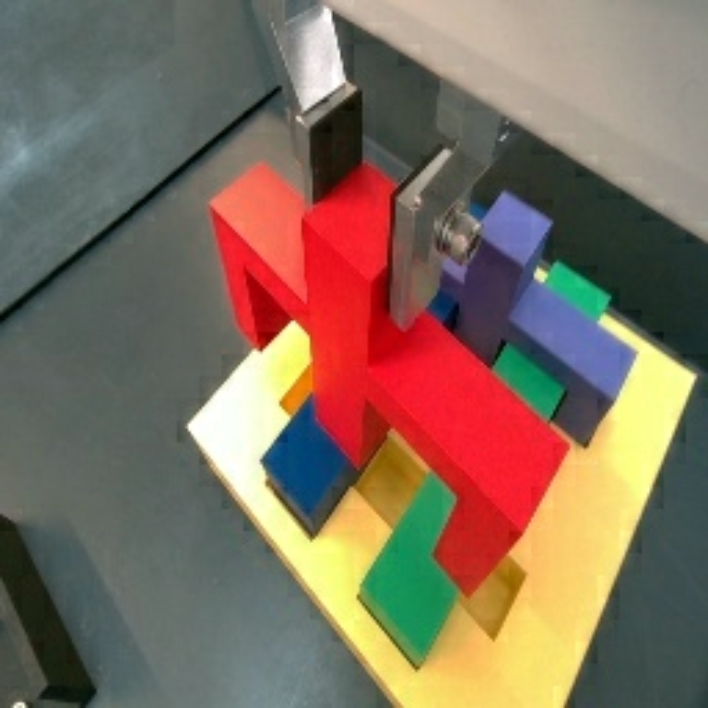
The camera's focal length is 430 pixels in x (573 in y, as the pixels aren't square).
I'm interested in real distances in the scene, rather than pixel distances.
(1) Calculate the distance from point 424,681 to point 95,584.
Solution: 9in
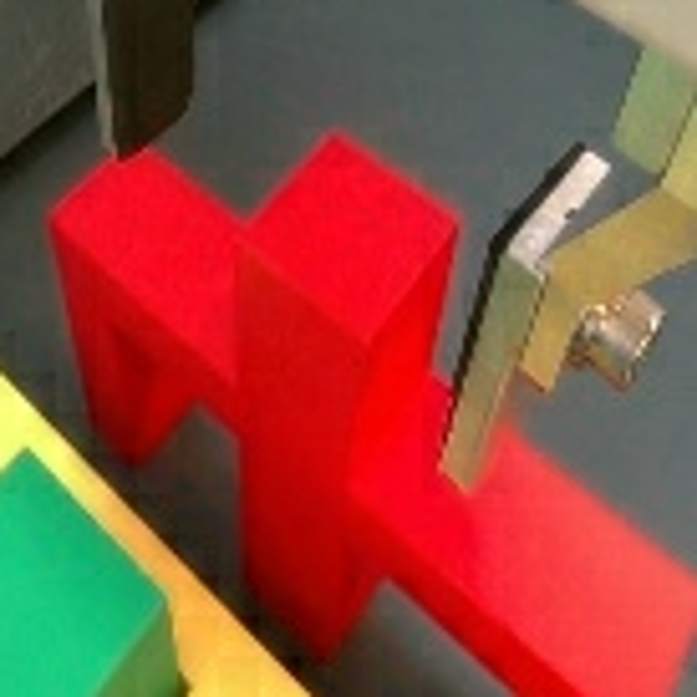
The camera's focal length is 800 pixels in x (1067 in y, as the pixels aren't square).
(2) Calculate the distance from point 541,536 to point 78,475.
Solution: 4in
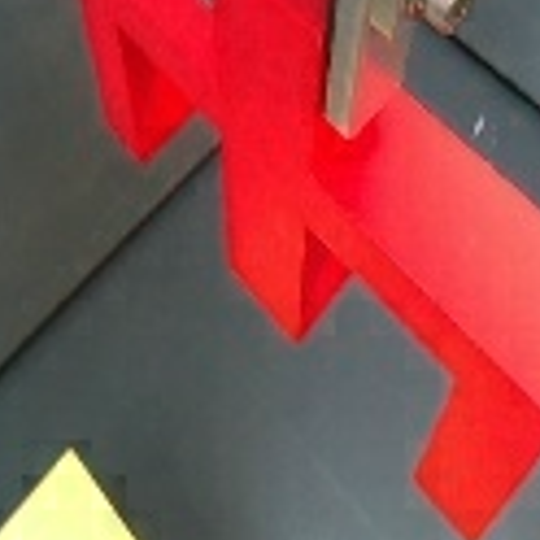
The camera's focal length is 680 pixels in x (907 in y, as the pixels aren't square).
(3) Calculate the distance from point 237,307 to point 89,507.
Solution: 5in
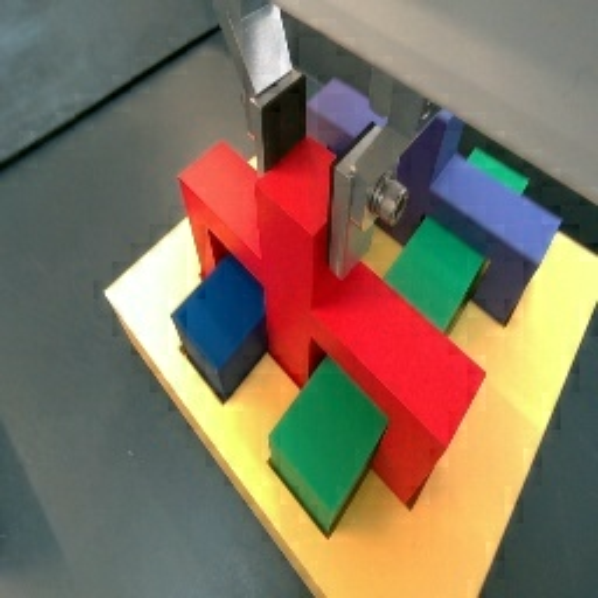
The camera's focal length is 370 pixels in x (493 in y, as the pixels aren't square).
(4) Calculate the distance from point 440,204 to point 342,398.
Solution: 4in
